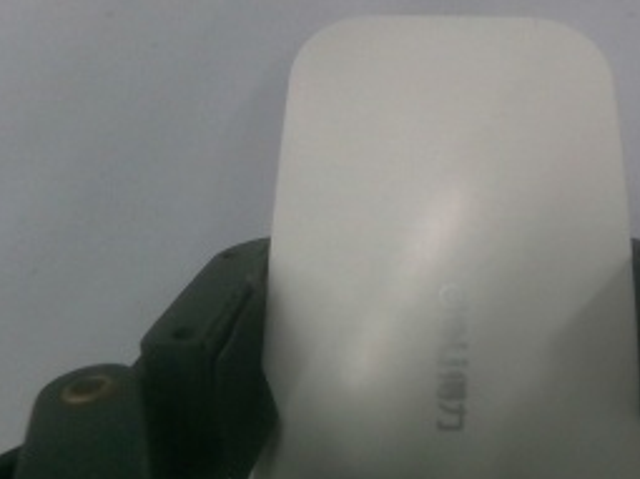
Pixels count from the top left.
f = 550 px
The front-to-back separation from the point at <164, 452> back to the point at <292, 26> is 0.068 m.
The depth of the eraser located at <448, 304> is 0.083 m.
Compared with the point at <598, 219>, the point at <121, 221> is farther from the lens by 0.052 m.
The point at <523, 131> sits 0.088 m from the camera.
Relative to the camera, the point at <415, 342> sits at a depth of 0.083 m.
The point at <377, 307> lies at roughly 0.085 m from the camera.
